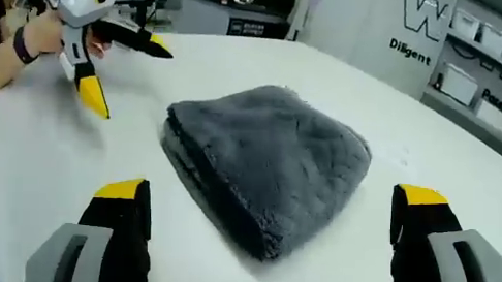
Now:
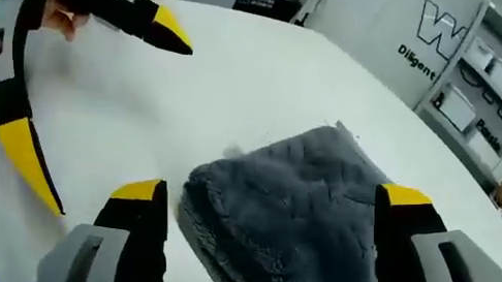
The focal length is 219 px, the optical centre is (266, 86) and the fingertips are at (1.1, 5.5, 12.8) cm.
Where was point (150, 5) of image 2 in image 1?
[147, 33]
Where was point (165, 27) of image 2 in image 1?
[156, 43]
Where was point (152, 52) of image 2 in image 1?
[150, 59]
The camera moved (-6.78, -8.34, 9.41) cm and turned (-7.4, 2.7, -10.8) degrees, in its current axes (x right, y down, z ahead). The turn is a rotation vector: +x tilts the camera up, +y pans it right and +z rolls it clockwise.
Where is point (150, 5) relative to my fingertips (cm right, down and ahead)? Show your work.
Same point in image 1: (147, 33)
Lens distortion: too large to triangulate
Estimated depth ~ 15.7 cm
Right of the camera ~ -9.9 cm
Down from the camera ~ -6.9 cm
Offset = (right, down, depth) - fingertips = (-9.9, -6.9, 15.7) - (1.1, 5.5, 12.8) = (-11.0, -12.4, 2.9) cm
Is that point where the fingertips would close? no
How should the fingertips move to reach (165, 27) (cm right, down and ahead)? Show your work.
Same point in image 1: (156, 43)
Lens distortion: too large to triangulate
Estimated depth ~ 16.5 cm
Right of the camera ~ -8.5 cm
Down from the camera ~ -5.0 cm
Offset = (right, down, depth) - fingertips = (-8.5, -5.0, 16.5) - (1.1, 5.5, 12.8) = (-9.6, -10.5, 3.7) cm
Is that point where the fingertips would close? no
